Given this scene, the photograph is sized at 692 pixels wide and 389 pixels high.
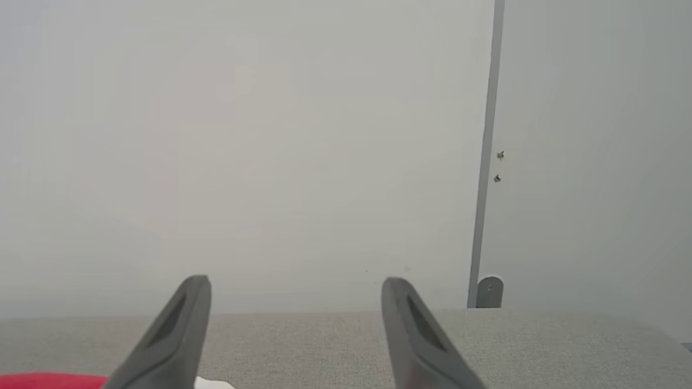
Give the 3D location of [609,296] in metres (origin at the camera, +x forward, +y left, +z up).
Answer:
(0.821, -0.461, -0.182)

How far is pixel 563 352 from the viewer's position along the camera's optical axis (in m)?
0.466

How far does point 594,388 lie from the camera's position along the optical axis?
41.9 centimetres

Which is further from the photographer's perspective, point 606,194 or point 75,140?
point 606,194

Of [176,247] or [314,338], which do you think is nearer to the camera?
[314,338]

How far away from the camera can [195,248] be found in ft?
2.219

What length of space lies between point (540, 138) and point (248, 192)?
1.473 ft

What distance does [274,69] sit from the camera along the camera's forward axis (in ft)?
1.920

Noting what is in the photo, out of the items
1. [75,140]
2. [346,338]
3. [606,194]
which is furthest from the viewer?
[606,194]

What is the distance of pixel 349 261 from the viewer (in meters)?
0.705

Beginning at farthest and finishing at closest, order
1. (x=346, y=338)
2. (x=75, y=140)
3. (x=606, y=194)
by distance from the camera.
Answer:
(x=606, y=194)
(x=75, y=140)
(x=346, y=338)

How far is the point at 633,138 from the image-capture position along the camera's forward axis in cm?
70.5

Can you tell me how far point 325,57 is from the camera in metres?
0.585

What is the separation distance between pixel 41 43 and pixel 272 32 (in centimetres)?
31.3

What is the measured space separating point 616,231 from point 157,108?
749 millimetres

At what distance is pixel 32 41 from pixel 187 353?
64.9cm

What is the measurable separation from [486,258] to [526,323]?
274mm

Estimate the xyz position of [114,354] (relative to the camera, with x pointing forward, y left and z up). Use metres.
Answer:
(0.449, 0.256, -0.177)

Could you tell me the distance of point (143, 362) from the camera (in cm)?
7.5

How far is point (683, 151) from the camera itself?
28.11 inches

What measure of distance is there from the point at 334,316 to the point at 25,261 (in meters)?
0.542

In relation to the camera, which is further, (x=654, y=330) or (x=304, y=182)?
(x=304, y=182)

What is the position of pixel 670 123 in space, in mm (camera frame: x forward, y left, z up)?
(696, -472, 103)
